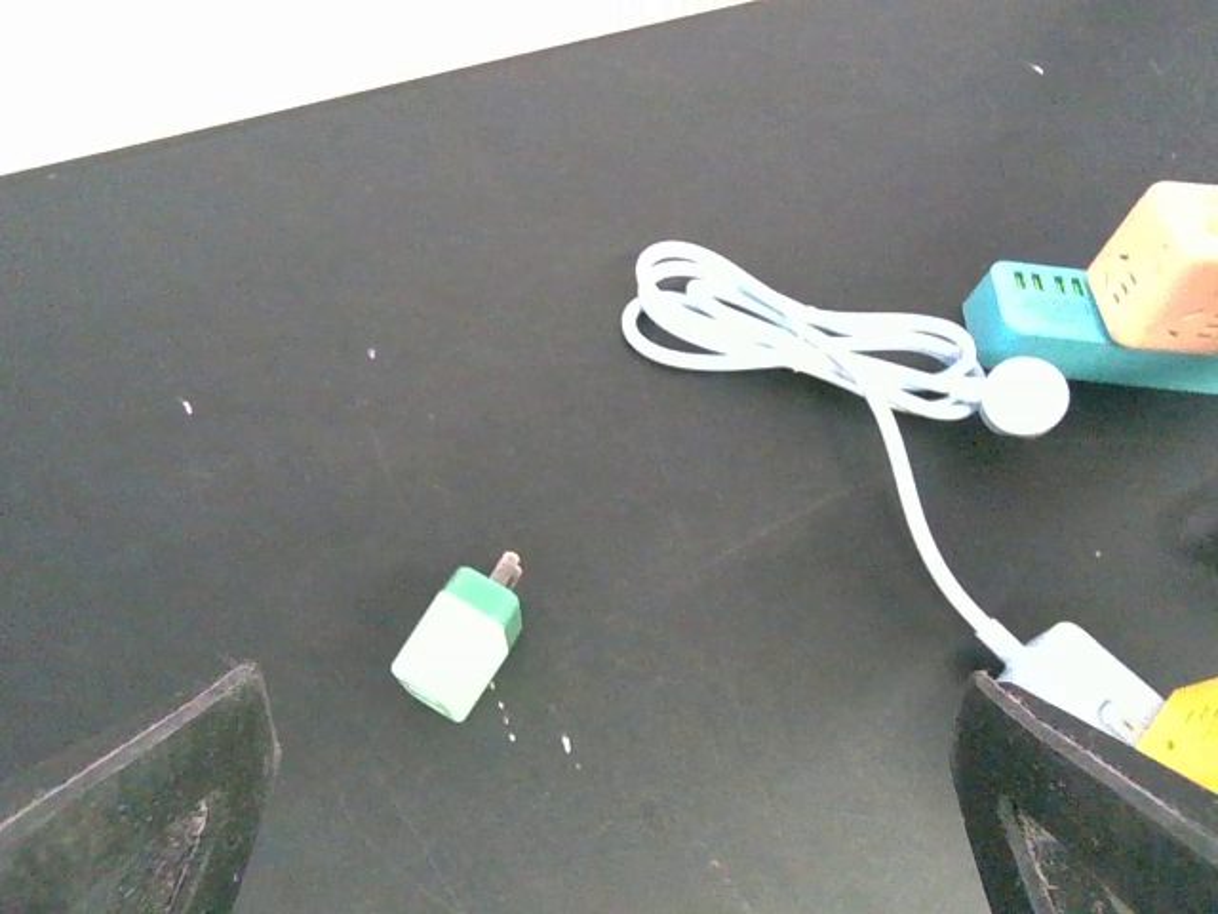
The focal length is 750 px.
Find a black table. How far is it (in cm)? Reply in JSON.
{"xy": [286, 288], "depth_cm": 37.9}
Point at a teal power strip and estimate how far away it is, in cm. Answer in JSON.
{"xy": [1038, 313], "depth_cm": 37.2}
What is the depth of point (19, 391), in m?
0.336
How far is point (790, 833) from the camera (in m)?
0.273
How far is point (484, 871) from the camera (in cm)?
25.9
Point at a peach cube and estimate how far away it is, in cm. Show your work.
Position in the image: (1167, 267)
Opposite edges: (1152, 185), (1152, 349)
Apparent span = 349 - 185 = 164 px
True span ≈ 7.6 cm
Depth = focal length · true span / apparent span = 750 · 7.6 / 164 = 34.8 cm
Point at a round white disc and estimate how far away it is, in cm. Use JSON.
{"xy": [1028, 397], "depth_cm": 34.6}
